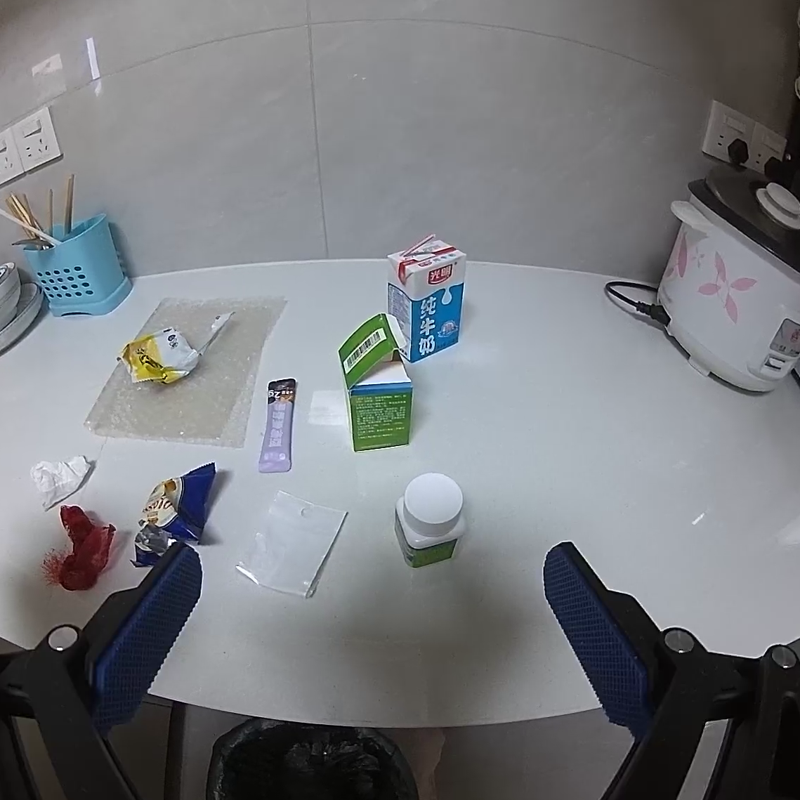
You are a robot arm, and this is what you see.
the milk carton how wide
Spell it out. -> eight centimetres
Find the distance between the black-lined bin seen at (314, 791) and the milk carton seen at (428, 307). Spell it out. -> eighty-two centimetres
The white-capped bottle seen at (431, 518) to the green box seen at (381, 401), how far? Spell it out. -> eleven centimetres
